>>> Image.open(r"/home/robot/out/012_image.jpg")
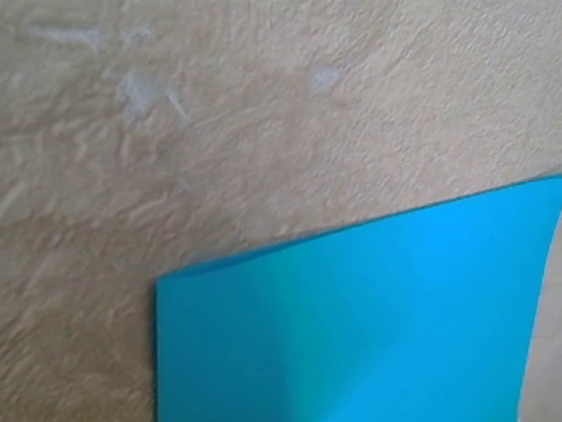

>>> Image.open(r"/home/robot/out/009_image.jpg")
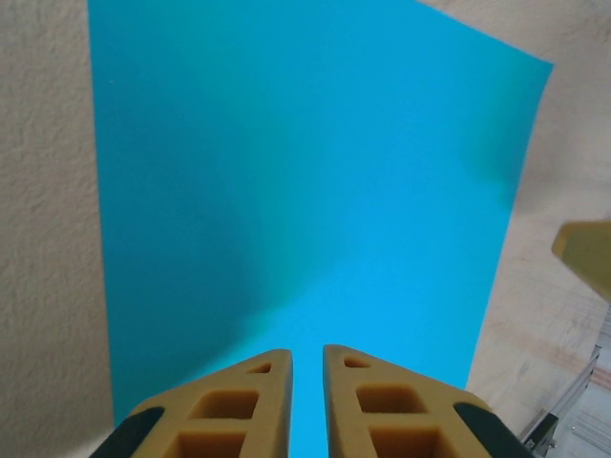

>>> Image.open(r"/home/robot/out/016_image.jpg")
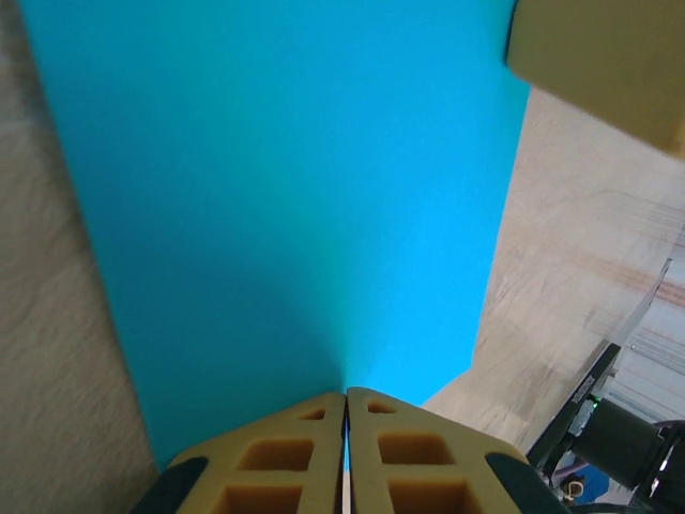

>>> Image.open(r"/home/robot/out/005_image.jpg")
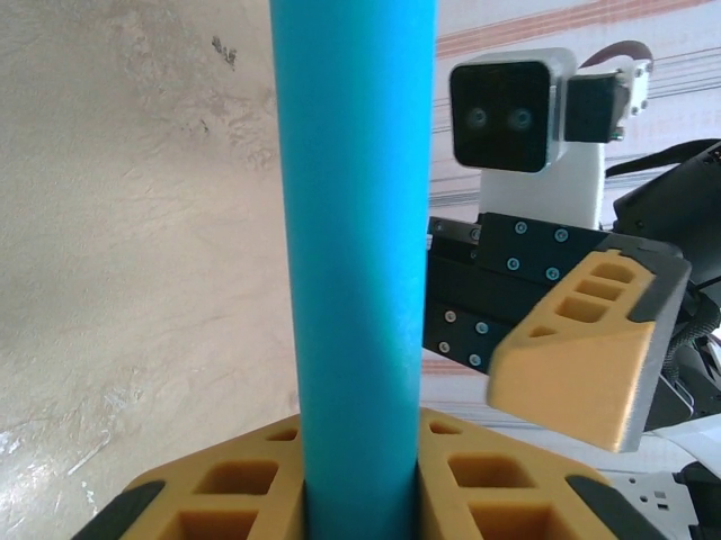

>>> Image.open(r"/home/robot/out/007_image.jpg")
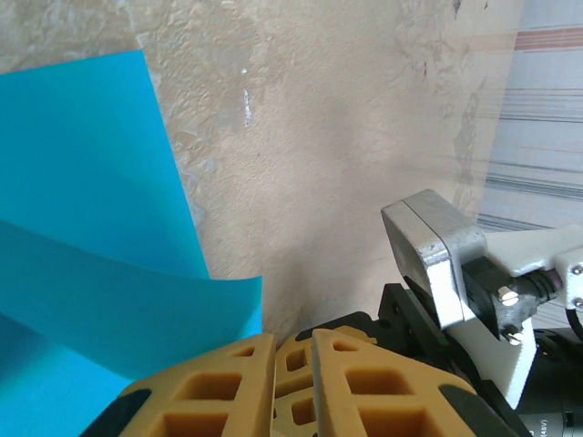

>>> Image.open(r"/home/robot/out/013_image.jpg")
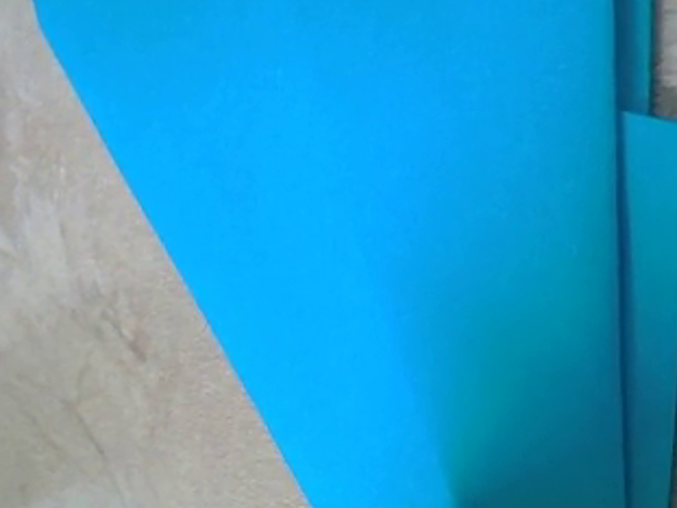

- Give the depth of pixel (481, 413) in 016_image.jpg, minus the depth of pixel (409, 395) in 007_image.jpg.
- 12.5 cm.
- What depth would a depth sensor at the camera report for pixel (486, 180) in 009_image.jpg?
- 16.8 cm.
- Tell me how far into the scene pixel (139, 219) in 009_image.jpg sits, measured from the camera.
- 7.5 cm.
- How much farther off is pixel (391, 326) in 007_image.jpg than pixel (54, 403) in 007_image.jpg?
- 8.2 cm.
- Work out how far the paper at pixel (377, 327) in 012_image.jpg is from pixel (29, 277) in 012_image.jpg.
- 6.0 cm.
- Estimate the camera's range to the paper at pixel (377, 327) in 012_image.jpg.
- 10.4 cm.
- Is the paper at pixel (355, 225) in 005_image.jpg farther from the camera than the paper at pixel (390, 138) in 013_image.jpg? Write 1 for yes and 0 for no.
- 0
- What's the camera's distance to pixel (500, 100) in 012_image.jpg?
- 11.1 cm.
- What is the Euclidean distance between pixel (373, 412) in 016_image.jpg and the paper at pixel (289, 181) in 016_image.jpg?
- 4.9 cm.
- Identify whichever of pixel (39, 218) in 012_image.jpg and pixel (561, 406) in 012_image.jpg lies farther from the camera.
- Pixel (561, 406) in 012_image.jpg.
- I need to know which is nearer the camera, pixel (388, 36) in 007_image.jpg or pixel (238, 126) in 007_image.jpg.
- Pixel (238, 126) in 007_image.jpg.
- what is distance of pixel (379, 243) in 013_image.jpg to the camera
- 8.8 cm.
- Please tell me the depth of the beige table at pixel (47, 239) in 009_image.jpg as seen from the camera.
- 6.6 cm.
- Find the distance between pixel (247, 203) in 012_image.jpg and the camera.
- 7.9 cm.
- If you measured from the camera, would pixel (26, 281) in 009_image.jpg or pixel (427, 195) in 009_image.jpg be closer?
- Pixel (26, 281) in 009_image.jpg.
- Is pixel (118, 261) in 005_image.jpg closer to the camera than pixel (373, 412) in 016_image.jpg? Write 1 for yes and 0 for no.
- 0
